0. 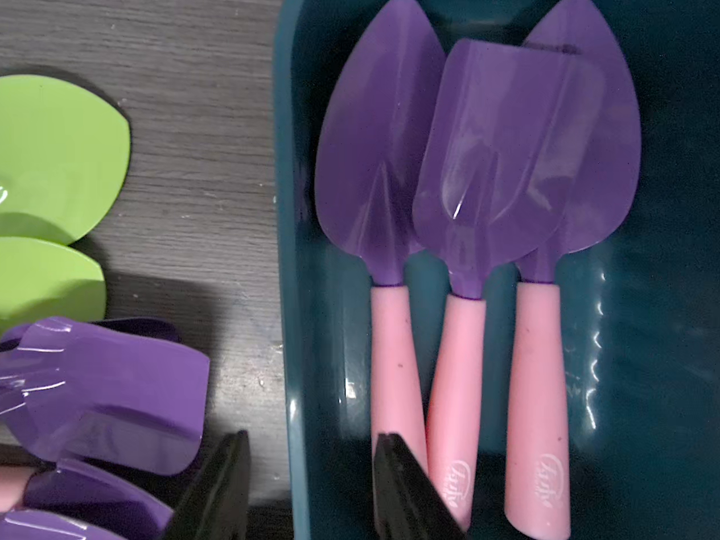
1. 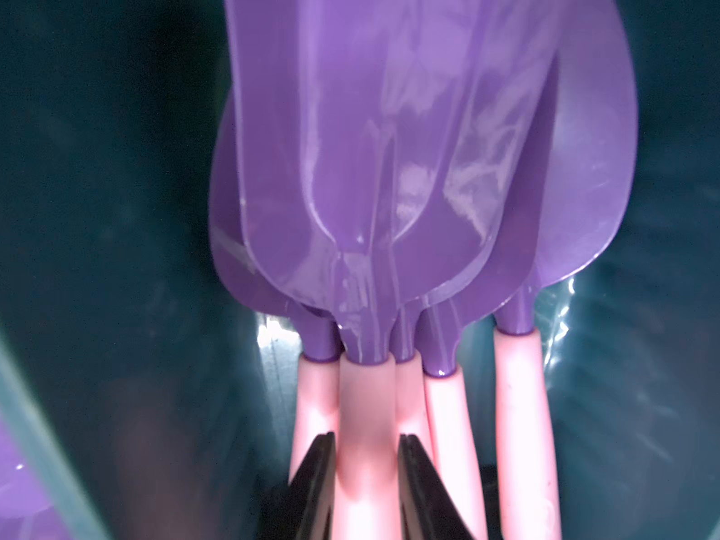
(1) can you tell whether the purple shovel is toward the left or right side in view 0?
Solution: right
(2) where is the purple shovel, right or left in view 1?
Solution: left
